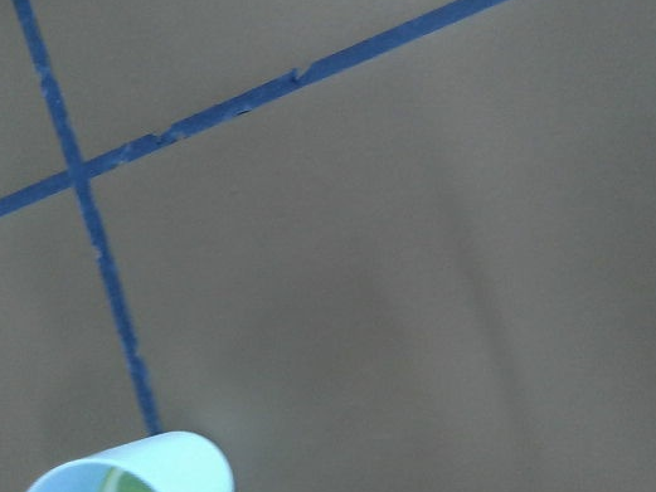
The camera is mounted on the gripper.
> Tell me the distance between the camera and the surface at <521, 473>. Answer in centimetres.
27.4 centimeters
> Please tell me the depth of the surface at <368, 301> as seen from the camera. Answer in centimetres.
28.9 centimeters
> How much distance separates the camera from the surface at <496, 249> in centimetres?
28.1 centimeters
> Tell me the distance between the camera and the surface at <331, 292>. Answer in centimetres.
29.2 centimeters
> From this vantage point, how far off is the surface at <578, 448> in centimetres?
27.1 centimeters
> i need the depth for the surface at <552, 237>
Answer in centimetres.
27.7 centimeters
